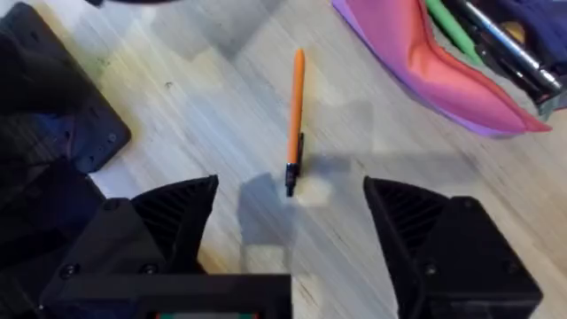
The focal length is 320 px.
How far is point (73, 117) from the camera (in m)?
0.356
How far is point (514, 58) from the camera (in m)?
0.257
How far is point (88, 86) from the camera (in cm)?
35.8
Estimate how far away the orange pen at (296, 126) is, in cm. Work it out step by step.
Actual size ≈ 14.5 cm
Opposite edges: (292, 195), (302, 49)
Size in pixels = √((302 − 292)² + (195 − 49)²) = 146 px
Distance from the camera = focal length × actual size ÷ size in pixels = 320 × 14.5 ÷ 146 = 31.8 cm
